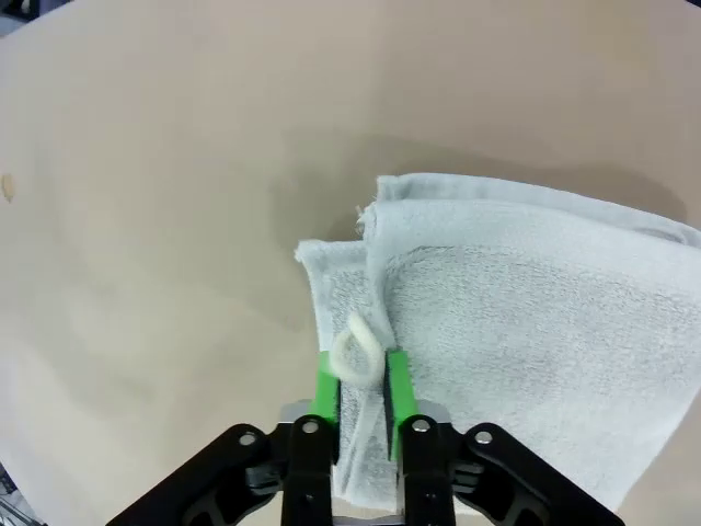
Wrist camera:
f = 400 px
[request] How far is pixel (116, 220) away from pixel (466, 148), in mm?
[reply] 168 millimetres
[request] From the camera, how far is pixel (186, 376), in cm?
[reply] 20.4 centimetres
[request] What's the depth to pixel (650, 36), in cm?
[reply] 11.2 centimetres
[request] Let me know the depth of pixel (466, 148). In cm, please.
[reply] 14.4 centimetres
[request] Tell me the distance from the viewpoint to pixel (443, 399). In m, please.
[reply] 0.163 metres
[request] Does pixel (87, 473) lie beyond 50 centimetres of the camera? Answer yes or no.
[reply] no
